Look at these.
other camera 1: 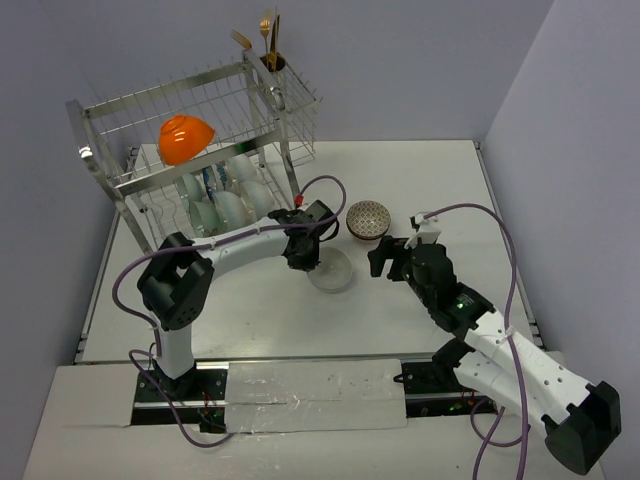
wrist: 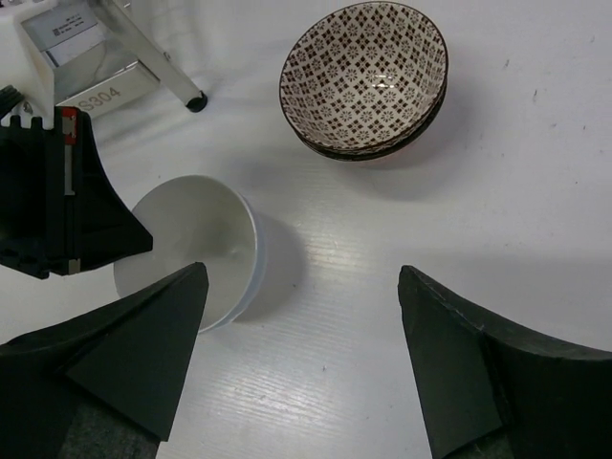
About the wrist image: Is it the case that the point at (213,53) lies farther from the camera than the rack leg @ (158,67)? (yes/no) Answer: yes
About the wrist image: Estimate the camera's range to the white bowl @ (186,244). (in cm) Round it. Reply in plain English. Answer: About 34 cm.
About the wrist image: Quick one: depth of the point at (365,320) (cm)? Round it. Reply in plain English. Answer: The point at (365,320) sits about 29 cm away.
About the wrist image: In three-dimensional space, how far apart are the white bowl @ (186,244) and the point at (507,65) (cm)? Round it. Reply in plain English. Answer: 31 cm
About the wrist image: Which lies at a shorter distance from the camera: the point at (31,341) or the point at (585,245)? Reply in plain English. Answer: Looks like the point at (31,341).
